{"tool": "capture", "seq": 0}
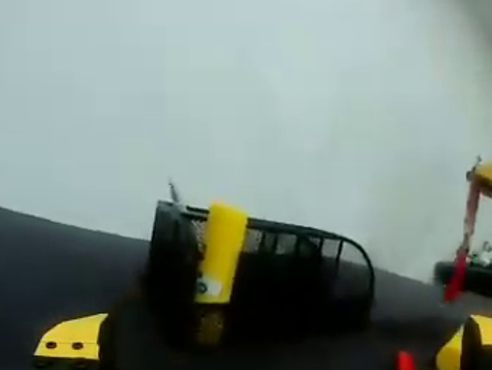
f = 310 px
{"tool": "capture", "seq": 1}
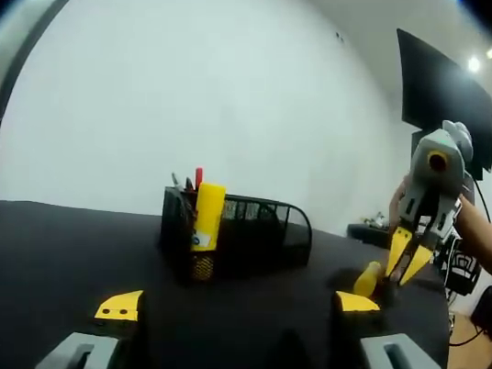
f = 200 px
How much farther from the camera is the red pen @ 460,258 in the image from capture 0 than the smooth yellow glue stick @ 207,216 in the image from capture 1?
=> 3.5 centimeters.
